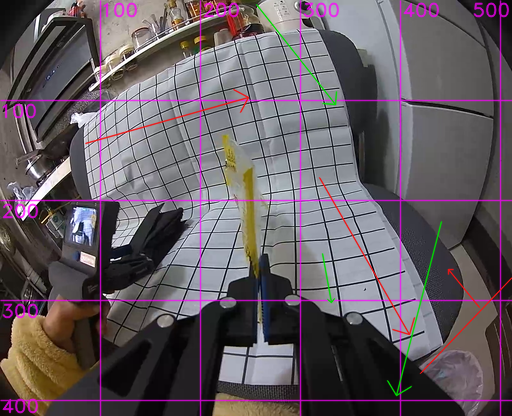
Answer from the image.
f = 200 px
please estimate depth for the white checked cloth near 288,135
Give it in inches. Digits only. 14.0
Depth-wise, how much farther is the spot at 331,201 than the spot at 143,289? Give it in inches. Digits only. 3.0
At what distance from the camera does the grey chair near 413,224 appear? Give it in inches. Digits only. 8.7
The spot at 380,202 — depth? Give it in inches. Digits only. 11.1
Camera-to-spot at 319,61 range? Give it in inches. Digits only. 11.2
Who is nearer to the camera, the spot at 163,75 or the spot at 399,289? spot at 399,289
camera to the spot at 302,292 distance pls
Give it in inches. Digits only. 7.9
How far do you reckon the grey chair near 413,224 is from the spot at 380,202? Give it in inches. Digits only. 2.9
